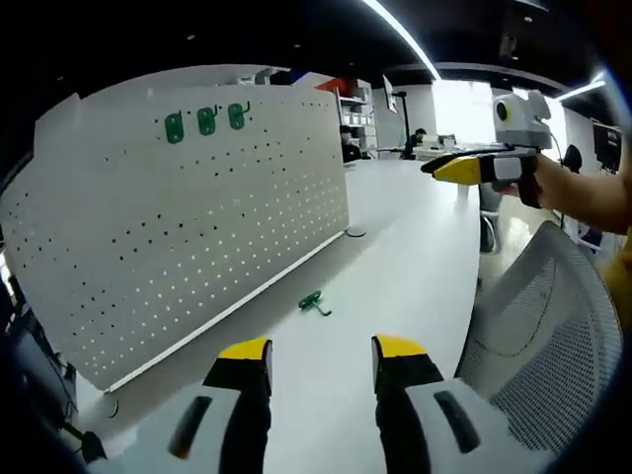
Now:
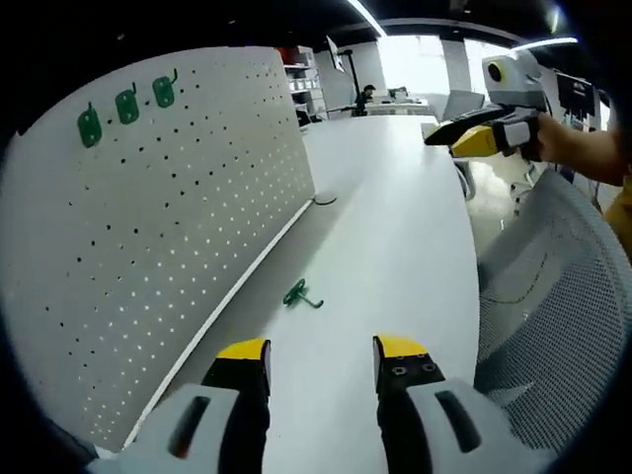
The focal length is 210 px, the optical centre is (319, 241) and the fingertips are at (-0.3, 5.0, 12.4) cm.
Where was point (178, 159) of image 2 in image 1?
[240, 173]
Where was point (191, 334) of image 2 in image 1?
[203, 320]
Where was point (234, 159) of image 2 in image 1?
[284, 183]
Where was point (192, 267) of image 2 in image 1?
[219, 266]
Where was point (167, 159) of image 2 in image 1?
[231, 171]
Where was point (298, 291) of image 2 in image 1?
[313, 300]
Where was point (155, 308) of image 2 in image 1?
[179, 290]
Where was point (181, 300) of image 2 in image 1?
[203, 290]
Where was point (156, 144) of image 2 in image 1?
[225, 157]
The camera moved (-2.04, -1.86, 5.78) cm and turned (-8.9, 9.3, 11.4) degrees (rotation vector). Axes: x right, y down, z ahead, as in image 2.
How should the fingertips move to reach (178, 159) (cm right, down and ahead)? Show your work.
In image 1: (240, 173)
Lens distortion: too large to triangulate
Depth by eye ≈ 19.8 cm
Right of the camera ≈ -17.2 cm
Down from the camera ≈ -10.0 cm
From the fingertips = (right, down, depth) - fingertips = (-17.2, -10.0, 19.8) - (-0.3, 5.0, 12.4) = (-16.9, -15.0, 7.4) cm
Between the fingers? no
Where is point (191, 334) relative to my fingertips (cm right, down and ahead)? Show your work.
In image 1: (203, 320)
Lens distortion: too large to triangulate
Depth by eye ≈ 24.0 cm
Right of the camera ≈ -18.6 cm
Down from the camera ≈ 13.4 cm
From the fingertips = (right, down, depth) - fingertips = (-18.6, 13.4, 24.0) - (-0.3, 5.0, 12.4) = (-18.3, 8.4, 11.6) cm
Between the fingers? no
